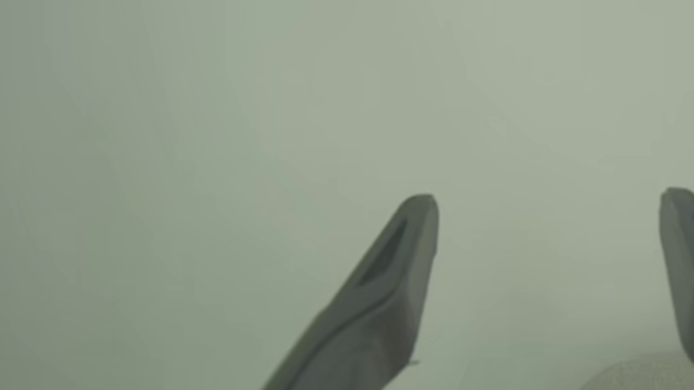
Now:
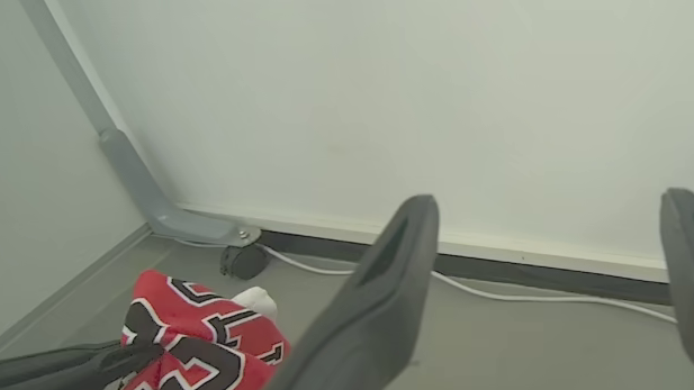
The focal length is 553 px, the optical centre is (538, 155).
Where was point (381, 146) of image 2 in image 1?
[164, 345]
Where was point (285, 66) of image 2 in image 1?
[54, 263]
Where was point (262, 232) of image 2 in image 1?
out of view
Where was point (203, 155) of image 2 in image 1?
out of view
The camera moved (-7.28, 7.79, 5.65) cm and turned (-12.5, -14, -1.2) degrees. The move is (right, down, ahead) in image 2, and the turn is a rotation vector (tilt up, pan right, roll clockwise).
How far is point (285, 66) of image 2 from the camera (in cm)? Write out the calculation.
Same point in image 1: (54, 263)
Lens distortion: too large to triangulate
Depth ≈ 71.5 cm
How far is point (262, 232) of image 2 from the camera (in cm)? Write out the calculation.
Same point in image 1: out of view, so can't triangulate
Depth ≈ 90.4 cm
